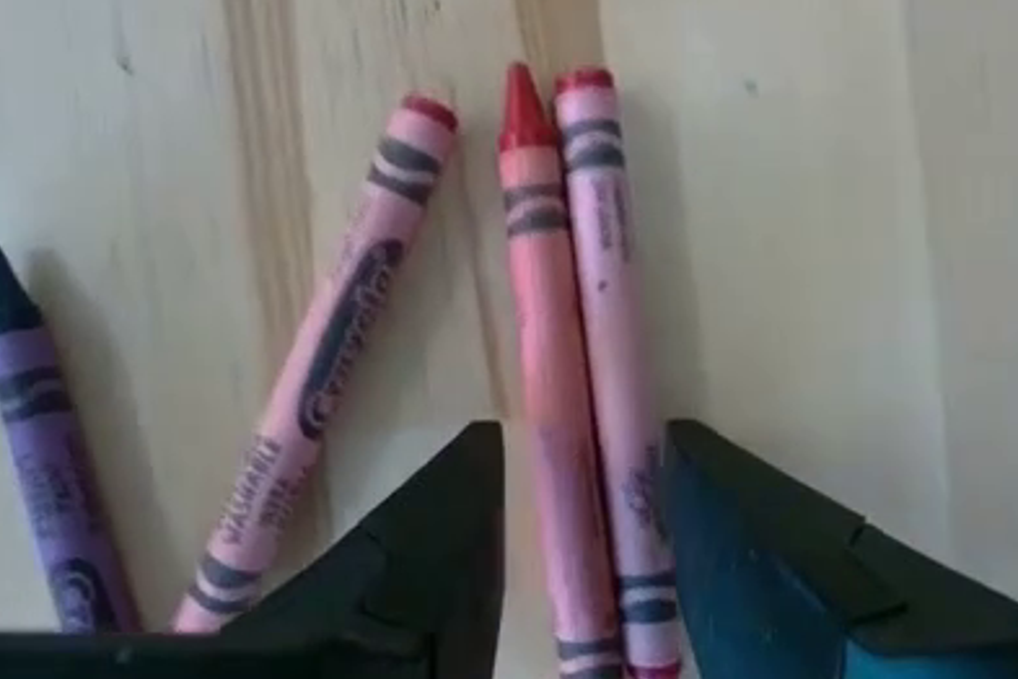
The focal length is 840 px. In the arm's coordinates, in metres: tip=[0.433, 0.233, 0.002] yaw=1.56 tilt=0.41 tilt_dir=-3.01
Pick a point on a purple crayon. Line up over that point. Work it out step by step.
Purple crayon: pixel (19, 348)
Spot straight below the gripper: (593, 464)
Offset right in the picture ≈ -0.076 m
Offset up in the picture ≈ 0.015 m
Picture right, in the arm's axes = (cos(yaw), sin(yaw)) = (cos(1.56), sin(1.56)) = (0.011, 1.000)
Picture up, in the arm's axes = (-sin(yaw), cos(yaw)) = (-1.000, 0.011)
Move = offset right · picture right + offset up · picture up = -0.076 · (0.011, 1.000) + 0.015 · (-1.000, 0.011) = (-0.016, -0.076) m
New position = tip + move = (0.433, 0.233) + (-0.016, -0.076) = (0.417, 0.157) m
Length of the move = √((-0.016)² + (-0.076)²) = 0.078 m
Lined up before the move (within 0.02 m)? 0.078 ≥ 0.02, so no
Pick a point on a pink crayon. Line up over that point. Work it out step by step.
Pink crayon: pixel (350, 294)
Spot straight below the gripper: (593, 464)
Offset right in the picture ≈ -0.031 m
Offset up in the picture ≈ 0.023 m
Picture right, in the arm's axes = (cos(yaw), sin(yaw)) = (cos(1.56), sin(1.56)) = (0.011, 1.000)
Picture up, in the arm's axes = (-sin(yaw), cos(yaw)) = (-1.000, 0.011)
Move = offset right · picture right + offset up · picture up = -0.031 · (0.011, 1.000) + 0.023 · (-1.000, 0.011) = (-0.023, -0.031) m
New position = tip + move = (0.433, 0.233) + (-0.023, -0.031) = (0.410, 0.202) m
Length of the move = √((-0.023)² + (-0.031)²) = 0.039 m
Lined up before the move (within 0.02 m)? 0.039 ≥ 0.02, so no
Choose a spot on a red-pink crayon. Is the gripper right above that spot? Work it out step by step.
Red-pink crayon: pixel (529, 159)
Spot straight below the gripper: (593, 464)
Offset right in the picture ≈ -0.007 m
Offset up in the picture ≈ 0.039 m
Picture right, in the arm's axes = (cos(yaw), sin(yaw)) = (cos(1.56), sin(1.56)) = (0.011, 1.000)
Picture up, in the arm's axes = (-sin(yaw), cos(yaw)) = (-1.000, 0.011)
Move = offset right · picture right + offset up · picture up = -0.007 · (0.011, 1.000) + 0.039 · (-1.000, 0.011) = (-0.039, -0.007) m
New position = tip + move = (0.433, 0.233) + (-0.039, -0.007) = (0.394, 0.226) m
Length of the move = √((-0.039)² + (-0.007)²) = 0.040 m
Lined up (within 0.02 m)? 0.040 ≥ 0.02, so no
